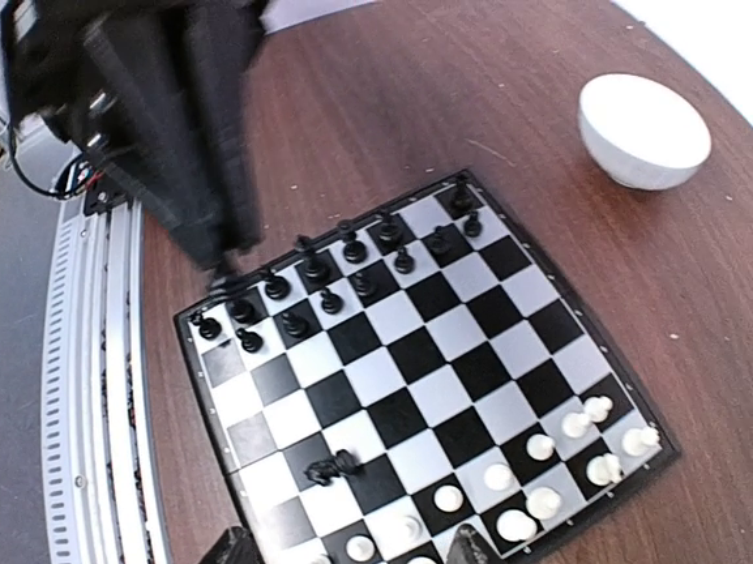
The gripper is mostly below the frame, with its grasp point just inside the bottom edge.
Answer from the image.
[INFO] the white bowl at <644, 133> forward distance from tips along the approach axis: 30.4 centimetres.
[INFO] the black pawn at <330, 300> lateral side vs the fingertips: Left.
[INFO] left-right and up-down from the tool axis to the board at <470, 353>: Right: 8.3 centimetres and down: 5.4 centimetres.
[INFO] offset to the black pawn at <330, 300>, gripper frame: Left: 1.1 centimetres, down: 3.4 centimetres and forward: 23.0 centimetres.
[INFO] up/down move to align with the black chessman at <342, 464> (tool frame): Down: 10.6 centimetres.
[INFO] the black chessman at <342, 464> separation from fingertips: 17.6 centimetres.
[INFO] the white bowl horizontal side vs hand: Right.
